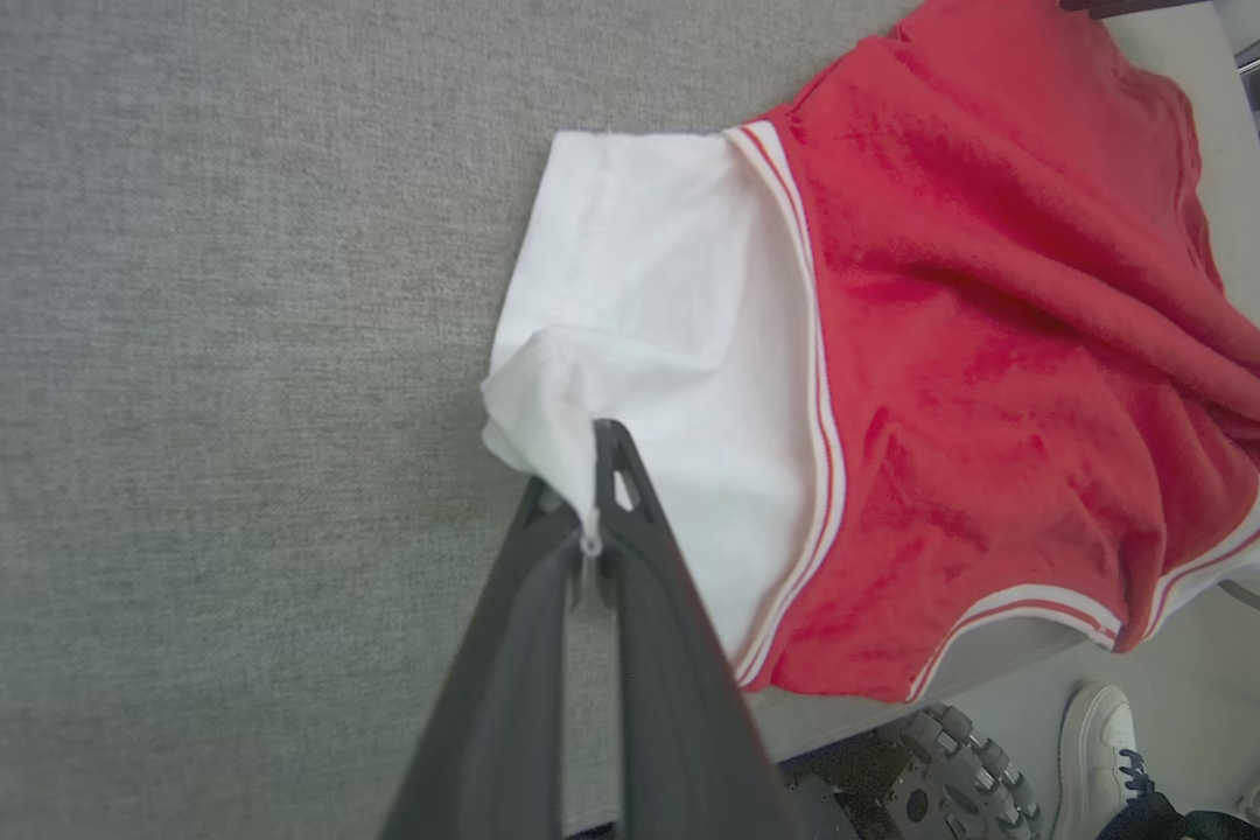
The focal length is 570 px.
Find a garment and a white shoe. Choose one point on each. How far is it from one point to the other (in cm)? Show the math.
Garment: at (873, 293), depth ≈ 18.0 cm
White shoe: at (1106, 779), depth ≈ 68.2 cm
Difference across the image ≈ 79.7 cm
Depth difference = 68.2 - 18.0 = 50.2 cm
Distance = √(difference across the image² + depth difference²) = √(79.7² + 50.2²) = 94.2 cm
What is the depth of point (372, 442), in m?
0.13
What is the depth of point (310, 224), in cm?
12.4
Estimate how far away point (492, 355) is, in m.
0.14
